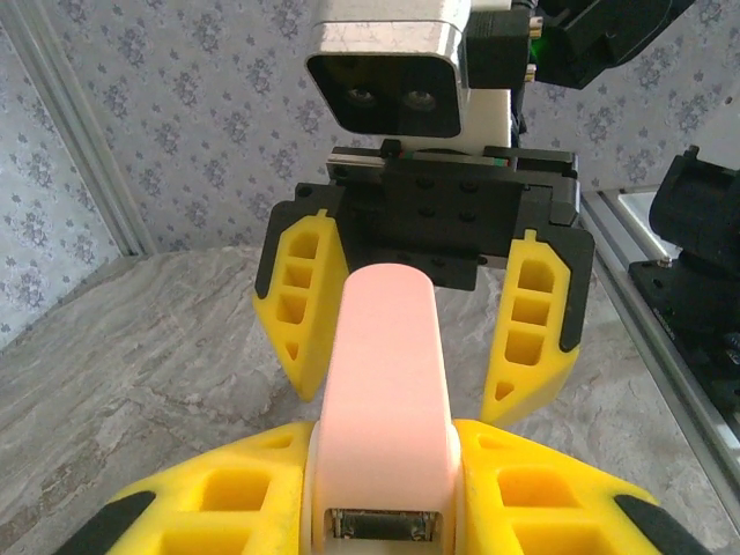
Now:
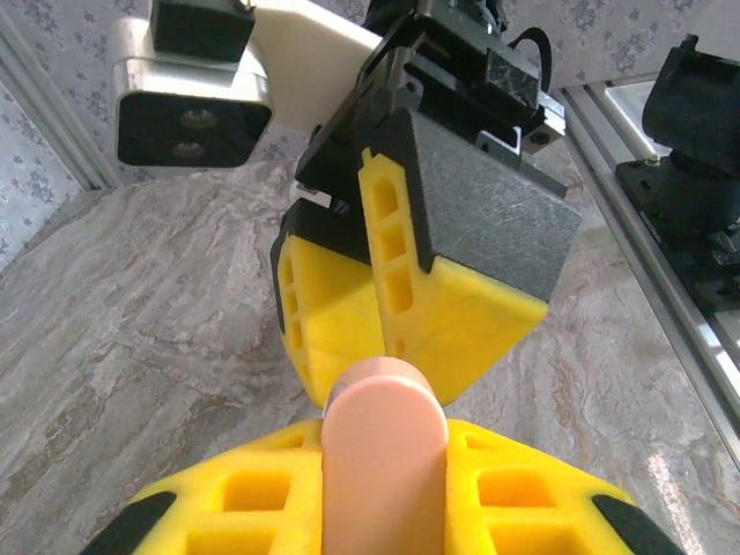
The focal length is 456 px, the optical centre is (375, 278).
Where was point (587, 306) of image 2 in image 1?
[600, 398]
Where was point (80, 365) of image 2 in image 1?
[89, 418]
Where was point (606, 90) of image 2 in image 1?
[619, 197]
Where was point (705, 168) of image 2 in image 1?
[714, 268]
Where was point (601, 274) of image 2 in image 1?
[615, 367]
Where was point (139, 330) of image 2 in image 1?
[152, 388]
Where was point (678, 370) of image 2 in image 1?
[697, 470]
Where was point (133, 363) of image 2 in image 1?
[141, 420]
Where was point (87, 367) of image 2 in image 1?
[95, 420]
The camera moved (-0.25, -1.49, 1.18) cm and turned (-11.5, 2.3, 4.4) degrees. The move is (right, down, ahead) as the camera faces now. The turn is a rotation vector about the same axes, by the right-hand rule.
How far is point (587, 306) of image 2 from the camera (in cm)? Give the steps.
In image 1: (600, 398)
Lens distortion: small
With the camera's turn undone = (600, 398) rotated by (11.5, -2.3, -4.4) degrees = (577, 287)
Shift in y = 287 - 306 = -19 px
Pixels from centre = 287 - 278 = 9 px
Depth = (focal length * move down - pixels from centre * move ahead) / shift = (456 * (-1.49) - 9 * 1.18) / (-19) = (-679.44 - 10.62) / (-19) = -690.06 / (-19) = 36.3 cm
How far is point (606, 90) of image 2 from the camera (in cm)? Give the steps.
In image 1: (619, 197)
Lens distortion: small
With the camera's turn undone = (619, 197) rotated by (11.5, -2.3, -4.4) degrees = (599, 81)
Shift in y = 81 - 90 = -9 px, too small to triangulate
Depth: about 60.1 cm
